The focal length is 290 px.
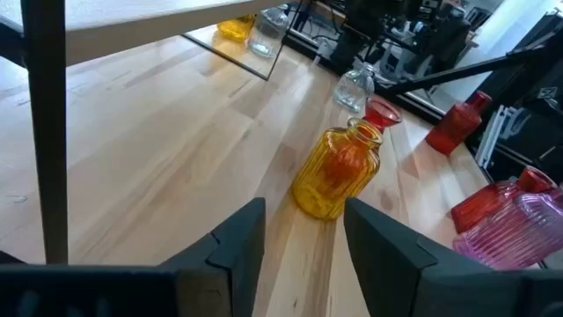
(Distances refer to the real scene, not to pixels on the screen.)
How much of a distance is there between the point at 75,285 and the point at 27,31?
70 millimetres

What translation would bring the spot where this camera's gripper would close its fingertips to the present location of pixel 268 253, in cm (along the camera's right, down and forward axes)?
(-2.2, 5.6, 12.1)

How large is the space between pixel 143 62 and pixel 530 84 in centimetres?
74.6

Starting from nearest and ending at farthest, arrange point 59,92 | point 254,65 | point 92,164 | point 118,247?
point 59,92 → point 118,247 → point 92,164 → point 254,65

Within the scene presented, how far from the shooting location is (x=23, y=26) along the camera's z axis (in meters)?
0.070

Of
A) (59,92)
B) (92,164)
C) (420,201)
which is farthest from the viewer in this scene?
(420,201)

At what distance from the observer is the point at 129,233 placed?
19.5 cm

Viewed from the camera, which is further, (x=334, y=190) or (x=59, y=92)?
(x=334, y=190)

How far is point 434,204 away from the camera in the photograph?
404mm

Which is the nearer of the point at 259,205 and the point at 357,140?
the point at 259,205

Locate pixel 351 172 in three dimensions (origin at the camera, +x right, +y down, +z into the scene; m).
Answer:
(0.059, 0.010, 0.249)

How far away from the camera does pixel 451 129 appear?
0.554 meters

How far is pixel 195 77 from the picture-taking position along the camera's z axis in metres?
0.390

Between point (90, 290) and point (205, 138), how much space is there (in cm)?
27.8

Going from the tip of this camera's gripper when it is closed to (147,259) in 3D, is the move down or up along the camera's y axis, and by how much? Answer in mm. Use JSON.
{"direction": "down", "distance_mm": 46}

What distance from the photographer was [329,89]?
578mm

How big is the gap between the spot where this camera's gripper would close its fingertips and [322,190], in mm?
156

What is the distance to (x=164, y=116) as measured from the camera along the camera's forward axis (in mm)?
303

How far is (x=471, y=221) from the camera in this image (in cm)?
36.1

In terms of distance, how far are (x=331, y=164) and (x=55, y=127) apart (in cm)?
20.0

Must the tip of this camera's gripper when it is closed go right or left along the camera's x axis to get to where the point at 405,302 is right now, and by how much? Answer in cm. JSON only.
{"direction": "right", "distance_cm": 1.8}

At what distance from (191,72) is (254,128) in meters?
0.129

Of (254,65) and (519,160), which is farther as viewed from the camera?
(519,160)

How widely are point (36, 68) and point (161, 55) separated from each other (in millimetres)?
357

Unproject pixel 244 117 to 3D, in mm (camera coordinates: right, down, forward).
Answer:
(-50, -56, 368)

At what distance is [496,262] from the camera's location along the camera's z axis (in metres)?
0.303

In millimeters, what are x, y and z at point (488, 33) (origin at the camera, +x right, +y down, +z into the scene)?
(2318, -1432, 3185)
